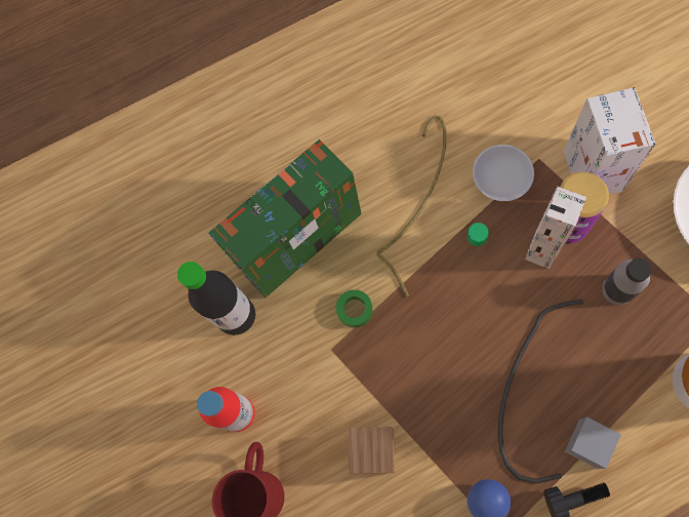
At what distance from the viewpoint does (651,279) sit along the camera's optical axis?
1067 mm

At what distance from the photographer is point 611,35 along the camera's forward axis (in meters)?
1.186

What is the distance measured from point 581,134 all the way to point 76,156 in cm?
78.2

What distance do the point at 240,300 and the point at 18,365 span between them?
36.8cm

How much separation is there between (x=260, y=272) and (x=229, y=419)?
0.199 m

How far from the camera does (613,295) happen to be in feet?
3.391

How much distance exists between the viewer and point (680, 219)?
41.80 inches

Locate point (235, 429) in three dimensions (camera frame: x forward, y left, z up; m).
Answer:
(1.025, 0.148, -0.233)

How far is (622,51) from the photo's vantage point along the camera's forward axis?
1.176 meters

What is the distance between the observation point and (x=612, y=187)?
1079 millimetres

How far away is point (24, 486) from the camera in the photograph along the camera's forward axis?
42.12 inches

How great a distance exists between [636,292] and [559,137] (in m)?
0.286

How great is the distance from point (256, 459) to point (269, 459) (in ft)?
0.106

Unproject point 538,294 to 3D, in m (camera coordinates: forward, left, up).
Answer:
(1.076, -0.284, -0.053)

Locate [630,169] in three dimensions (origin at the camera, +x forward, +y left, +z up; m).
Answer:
(1.023, -0.399, 0.124)

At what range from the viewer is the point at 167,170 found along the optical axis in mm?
1190

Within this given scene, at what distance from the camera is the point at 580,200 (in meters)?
0.912
